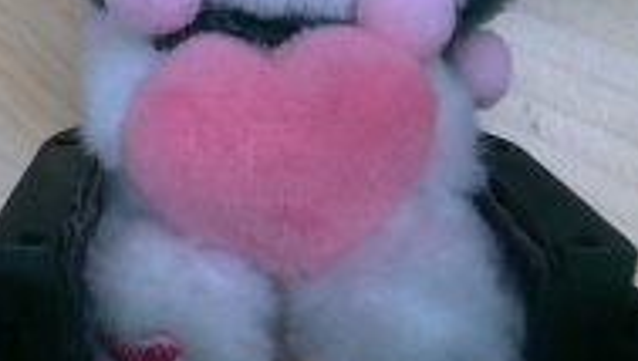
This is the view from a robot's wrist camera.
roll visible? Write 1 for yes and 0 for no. 0
At which pixel can you see the small plush toy, and how far away, in millimetres? 278,89, 61 mm
distance from the spot at 565,342 to the spot at 430,8? Answer in millimetres. 36 mm
What is the distance between the camera and the spot at 227,254? Answer in millimetres. 63 mm
